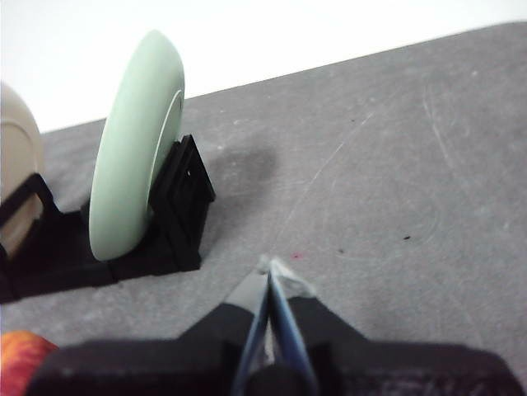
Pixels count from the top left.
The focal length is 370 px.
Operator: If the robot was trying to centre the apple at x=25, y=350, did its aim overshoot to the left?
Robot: no
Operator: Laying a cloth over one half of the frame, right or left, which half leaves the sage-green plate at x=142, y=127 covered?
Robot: left
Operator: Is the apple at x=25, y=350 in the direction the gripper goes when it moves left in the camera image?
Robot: yes
